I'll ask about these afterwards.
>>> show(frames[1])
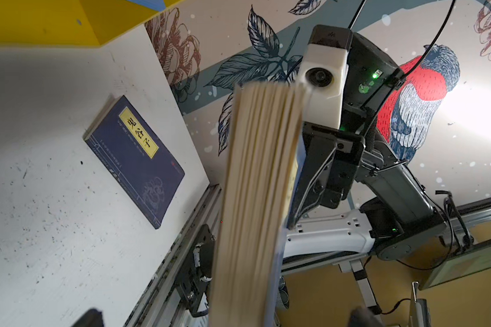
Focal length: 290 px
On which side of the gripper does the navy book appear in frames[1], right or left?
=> left
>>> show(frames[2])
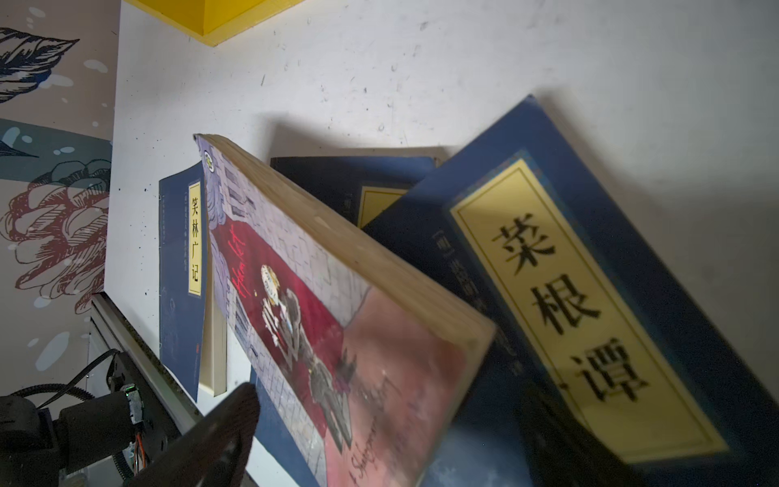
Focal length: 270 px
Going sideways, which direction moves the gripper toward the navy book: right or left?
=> left
